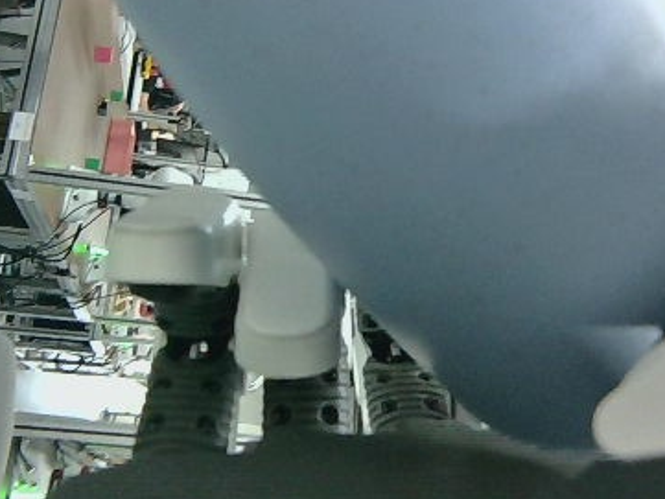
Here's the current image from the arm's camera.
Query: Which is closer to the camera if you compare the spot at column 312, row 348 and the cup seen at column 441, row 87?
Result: cup seen at column 441, row 87
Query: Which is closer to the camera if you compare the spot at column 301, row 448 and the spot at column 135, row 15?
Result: spot at column 301, row 448
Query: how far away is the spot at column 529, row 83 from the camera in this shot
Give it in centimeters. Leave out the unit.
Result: 10.8
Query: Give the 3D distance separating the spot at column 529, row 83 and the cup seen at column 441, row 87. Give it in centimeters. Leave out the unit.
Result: 1.1
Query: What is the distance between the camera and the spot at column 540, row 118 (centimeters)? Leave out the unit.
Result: 10.9
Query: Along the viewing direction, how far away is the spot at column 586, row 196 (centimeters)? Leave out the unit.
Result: 11.3
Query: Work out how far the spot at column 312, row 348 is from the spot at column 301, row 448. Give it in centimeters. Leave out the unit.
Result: 4.9
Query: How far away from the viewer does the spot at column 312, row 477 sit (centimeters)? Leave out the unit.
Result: 11.0
